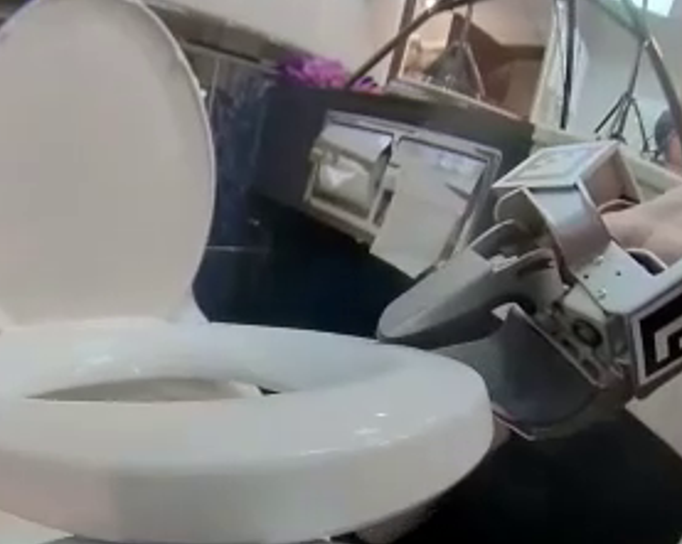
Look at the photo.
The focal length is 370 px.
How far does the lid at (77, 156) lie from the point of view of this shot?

The lid at (77, 156) sits about 37.1 centimetres away.

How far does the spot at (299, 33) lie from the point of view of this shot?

The spot at (299, 33) sits about 76.4 centimetres away.

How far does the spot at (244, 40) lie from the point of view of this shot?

The spot at (244, 40) sits about 68.6 centimetres away.

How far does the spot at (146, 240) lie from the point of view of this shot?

The spot at (146, 240) sits about 45.3 centimetres away.

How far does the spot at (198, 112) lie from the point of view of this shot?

The spot at (198, 112) sits about 47.0 centimetres away.

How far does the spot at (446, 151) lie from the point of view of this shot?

The spot at (446, 151) sits about 52.9 centimetres away.

